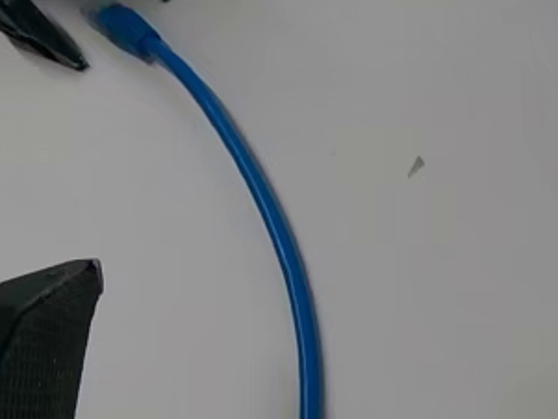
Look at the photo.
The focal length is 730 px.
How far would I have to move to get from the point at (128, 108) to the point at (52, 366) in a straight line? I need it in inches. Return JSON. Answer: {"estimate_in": 6.8}
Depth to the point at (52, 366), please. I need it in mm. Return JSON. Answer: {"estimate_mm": 81}
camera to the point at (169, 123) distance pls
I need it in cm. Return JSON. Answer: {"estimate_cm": 23.6}
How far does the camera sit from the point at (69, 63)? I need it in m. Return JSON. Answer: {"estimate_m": 0.263}
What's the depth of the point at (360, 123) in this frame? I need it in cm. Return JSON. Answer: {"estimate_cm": 21.5}
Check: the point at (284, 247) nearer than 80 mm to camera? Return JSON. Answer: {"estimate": false}
